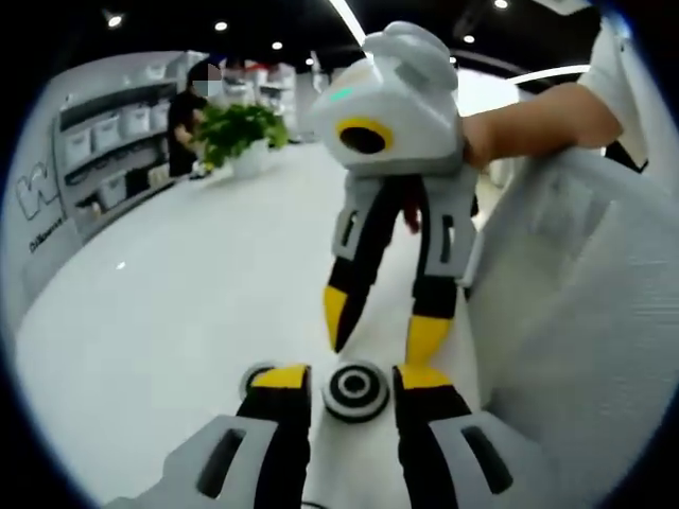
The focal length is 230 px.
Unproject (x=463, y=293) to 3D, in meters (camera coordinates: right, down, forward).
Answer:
(0.122, 0.034, 0.215)

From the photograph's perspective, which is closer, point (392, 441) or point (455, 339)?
point (392, 441)

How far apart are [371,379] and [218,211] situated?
1.588 ft

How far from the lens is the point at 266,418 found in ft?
0.20

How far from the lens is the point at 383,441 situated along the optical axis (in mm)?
106

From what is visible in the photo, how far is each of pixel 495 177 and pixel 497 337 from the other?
434.4 centimetres

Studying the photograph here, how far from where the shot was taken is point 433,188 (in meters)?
0.12

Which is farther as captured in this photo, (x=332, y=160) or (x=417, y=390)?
(x=332, y=160)

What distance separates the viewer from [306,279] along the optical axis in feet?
0.79

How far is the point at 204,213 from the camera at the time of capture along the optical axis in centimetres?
44.8

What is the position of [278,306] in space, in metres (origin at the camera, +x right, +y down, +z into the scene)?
(-0.066, 0.044, 0.209)

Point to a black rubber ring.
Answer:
(355, 391)

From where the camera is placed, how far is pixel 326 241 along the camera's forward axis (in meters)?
0.31

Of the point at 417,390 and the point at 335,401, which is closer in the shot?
the point at 417,390

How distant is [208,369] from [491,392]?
0.750 feet

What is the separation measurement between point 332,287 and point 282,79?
4.58 metres

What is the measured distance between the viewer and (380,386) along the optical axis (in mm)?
123

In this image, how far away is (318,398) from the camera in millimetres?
134
